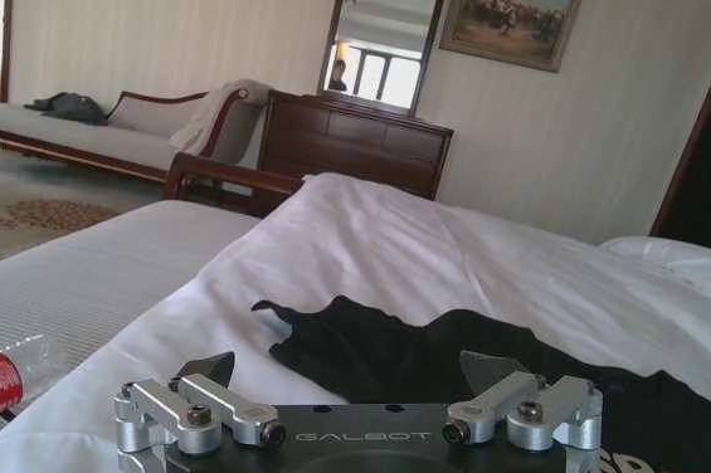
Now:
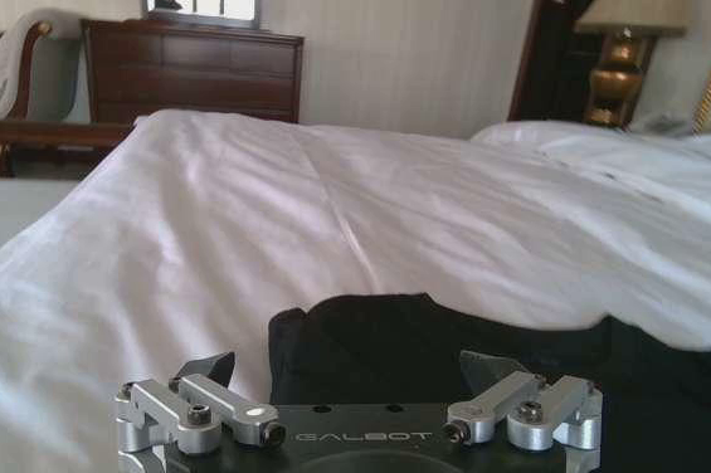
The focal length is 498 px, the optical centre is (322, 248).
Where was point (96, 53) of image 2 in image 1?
[274, 118]
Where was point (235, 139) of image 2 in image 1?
[388, 204]
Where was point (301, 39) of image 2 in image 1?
[450, 131]
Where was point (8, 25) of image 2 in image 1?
[212, 88]
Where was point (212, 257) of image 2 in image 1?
[376, 277]
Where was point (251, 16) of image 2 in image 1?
[408, 105]
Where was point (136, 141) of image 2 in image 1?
[311, 192]
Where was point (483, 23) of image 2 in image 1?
[635, 140]
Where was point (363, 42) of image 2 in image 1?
[508, 141]
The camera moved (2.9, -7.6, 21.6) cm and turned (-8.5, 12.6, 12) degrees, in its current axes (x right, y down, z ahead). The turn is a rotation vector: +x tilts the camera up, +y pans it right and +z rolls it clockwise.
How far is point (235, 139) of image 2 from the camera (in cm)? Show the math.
Match in image 1: (388, 204)
Lens distortion: small
Without the rotation = (388, 204) rotated by (8.5, -12.6, -12) degrees = (260, 127)
Shift in x = 260 - 235 = 25 px
Pixels from centre = 260 - 322 = -62 px
Depth = (focal length × move right - pixels from centre × move ahead) / shift = (498 × 2.9 - (-62) × 21.6) / 25 = (1444.2 - (-1339.2)) / 25 = 2783.4 / 25 = 111.3 cm
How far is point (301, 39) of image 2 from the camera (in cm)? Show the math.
Match in image 1: (450, 131)
Lens distortion: small
Without the rotation = (450, 131) rotated by (8.5, -12.6, -12) degrees = (307, 41)
Shift in x = 307 - 301 = 6 px, too small to triangulate
Estimated depth ≈ 274.5 cm
